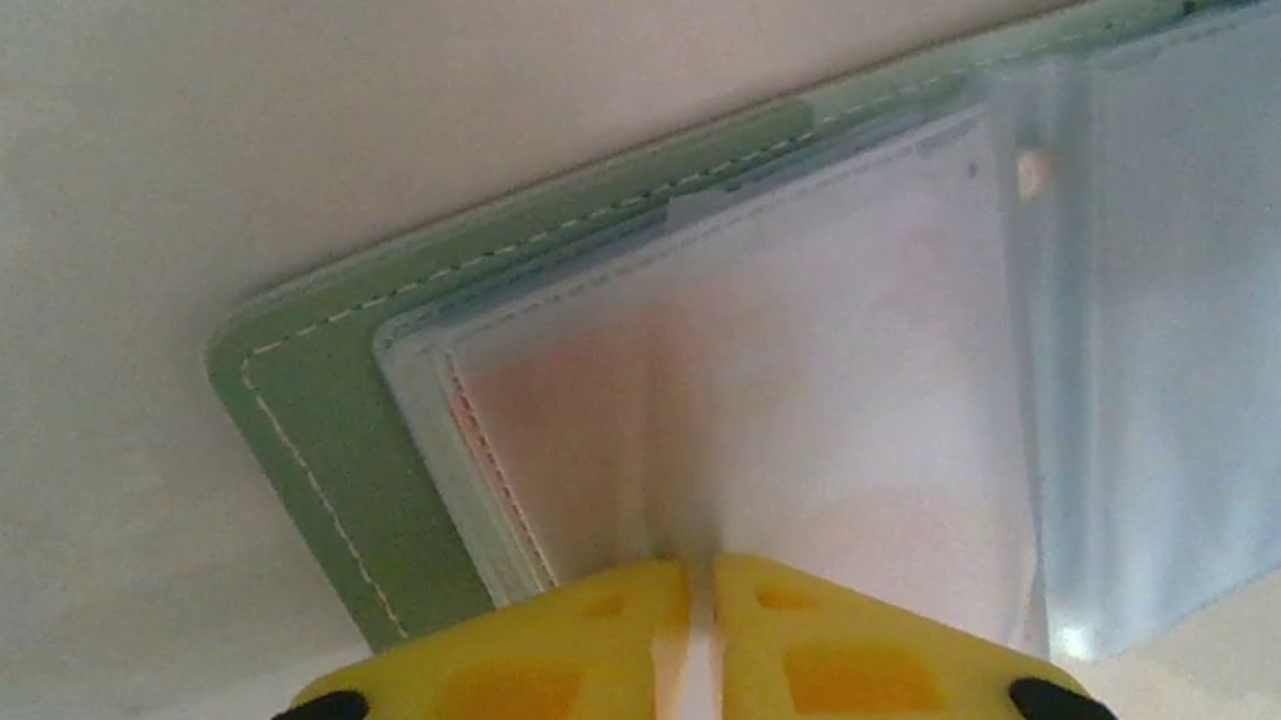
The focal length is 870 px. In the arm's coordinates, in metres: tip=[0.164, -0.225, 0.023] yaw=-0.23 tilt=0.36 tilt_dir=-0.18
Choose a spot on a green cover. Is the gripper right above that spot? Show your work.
Green cover: pixel (326, 433)
Going straight down, the gripper lands at: (651, 532)
Offset right in the image: about -0.031 m
Offset up in the image: about 0.024 m
Image right, in the arm's axes = (cos(yaw), sin(yaw)) = (cos(-0.23), sin(-0.23)) = (0.974, -0.228)
Image up, in the arm's axes = (-sin(yaw), cos(yaw)) = (0.228, 0.974)
Move = offset right * image right + offset up * image up = -0.031 * (0.974, -0.228) + 0.024 * (0.228, 0.974) = (-0.025, 0.030) m
Goal = tip + move = (0.164, -0.225) + (-0.025, 0.030) = (0.139, -0.195) m
Distance to move = sqrt((-0.025)^2 + 0.030^2) = 0.039 m
Lined up (within 0.02 m)? 0.039 >= 0.02, so no
